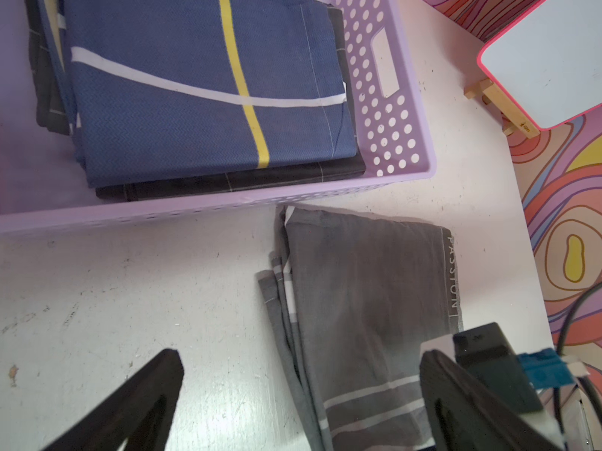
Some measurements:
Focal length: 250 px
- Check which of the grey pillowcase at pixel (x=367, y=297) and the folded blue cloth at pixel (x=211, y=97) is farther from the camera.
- The grey pillowcase is the farther one.
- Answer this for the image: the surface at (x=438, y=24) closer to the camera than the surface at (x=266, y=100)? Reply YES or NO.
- NO
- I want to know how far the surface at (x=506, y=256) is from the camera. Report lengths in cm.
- The surface at (x=506, y=256) sits about 47.3 centimetres away.
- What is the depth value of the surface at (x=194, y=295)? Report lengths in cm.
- About 19.5 centimetres.
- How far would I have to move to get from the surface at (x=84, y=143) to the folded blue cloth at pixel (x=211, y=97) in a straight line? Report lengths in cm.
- I'd say 8.3 centimetres.
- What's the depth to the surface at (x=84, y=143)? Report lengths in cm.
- Roughly 13.4 centimetres from the viewpoint.
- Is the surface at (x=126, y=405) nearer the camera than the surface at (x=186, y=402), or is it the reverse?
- The surface at (x=126, y=405) is in front.
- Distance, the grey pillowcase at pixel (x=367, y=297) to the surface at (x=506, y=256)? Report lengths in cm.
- Roughly 36.5 centimetres.
